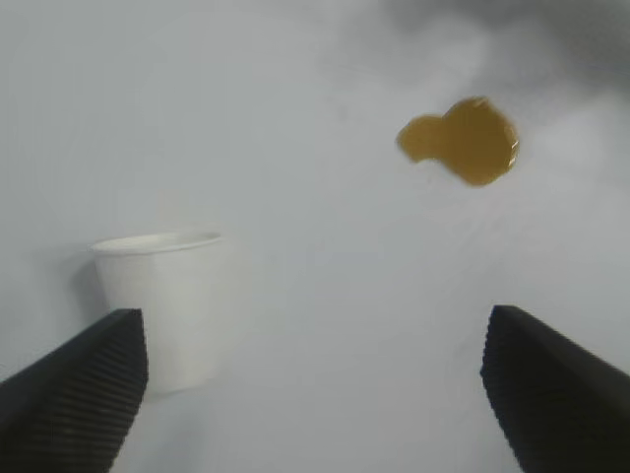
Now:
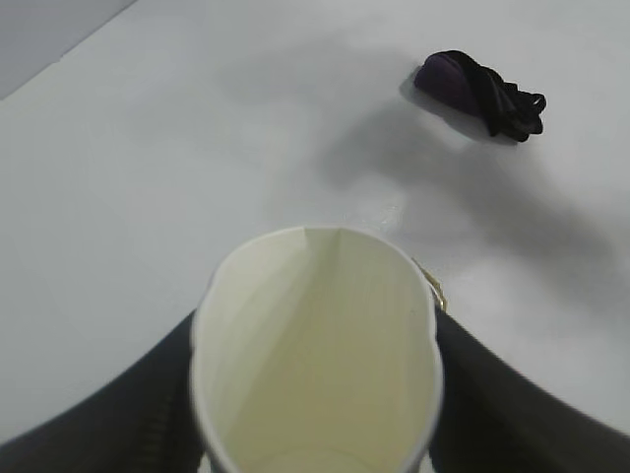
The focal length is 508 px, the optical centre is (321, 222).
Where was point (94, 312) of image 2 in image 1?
[146, 138]
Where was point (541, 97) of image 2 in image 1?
out of view
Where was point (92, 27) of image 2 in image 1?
out of view
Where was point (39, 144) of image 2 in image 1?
out of view
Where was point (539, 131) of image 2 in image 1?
out of view
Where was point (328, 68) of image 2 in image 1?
out of view
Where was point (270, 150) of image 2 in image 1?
out of view
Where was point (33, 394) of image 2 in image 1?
[105, 210]
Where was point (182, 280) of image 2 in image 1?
[224, 104]
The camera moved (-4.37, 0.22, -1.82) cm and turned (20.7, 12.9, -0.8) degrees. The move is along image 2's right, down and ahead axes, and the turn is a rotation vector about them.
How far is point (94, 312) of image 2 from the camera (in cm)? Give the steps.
Match in image 1: (146, 138)
Lens distortion: small
Corrected for the turn = (146, 138) rotated by (-20.7, -12.9, 0.8) degrees = (2, 322)
Shift in x = 2 - 94 = -92 px
Pixels from centre = 2 - 321 = -319 px
Depth = (focal length · move right - pixels from centre · move ahead) / shift = (508 · (-4.37) - (-319) · (-1.82)) / (-92) = (-2219.96 - 580.58) / (-92) = -2800.54 / (-92) = 30.4 cm
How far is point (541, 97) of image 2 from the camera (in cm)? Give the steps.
Match in image 1: out of view, so can't triangulate
Depth ≈ 43.6 cm
